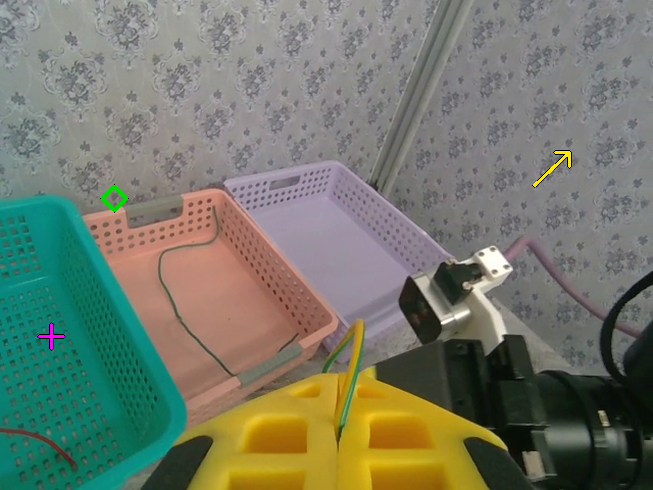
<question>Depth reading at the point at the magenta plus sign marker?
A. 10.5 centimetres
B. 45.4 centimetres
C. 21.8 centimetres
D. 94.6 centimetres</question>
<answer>B</answer>
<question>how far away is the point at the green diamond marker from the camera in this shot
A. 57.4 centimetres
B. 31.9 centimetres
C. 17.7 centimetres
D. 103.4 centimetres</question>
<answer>A</answer>
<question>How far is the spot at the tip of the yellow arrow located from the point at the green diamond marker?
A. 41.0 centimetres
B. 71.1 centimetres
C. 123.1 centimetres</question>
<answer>B</answer>
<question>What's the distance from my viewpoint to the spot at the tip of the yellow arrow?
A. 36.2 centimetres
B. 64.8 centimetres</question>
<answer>B</answer>
